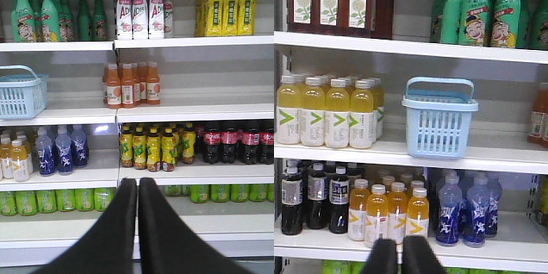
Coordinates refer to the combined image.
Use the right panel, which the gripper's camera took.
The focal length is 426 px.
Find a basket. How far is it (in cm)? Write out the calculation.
Location: (438, 120)
Opposite edges: (406, 116), (471, 120)
Apparent size = sqrt((471 - 406)^2 + (120 - 116)^2) = 65 px
True size: about 16.8 cm
Depth = focal length * true size / apparent size = 426 * 16.8 / 65 = 110.1 cm
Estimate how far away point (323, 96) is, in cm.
112.7
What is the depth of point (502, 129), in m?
1.476
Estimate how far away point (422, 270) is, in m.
0.095
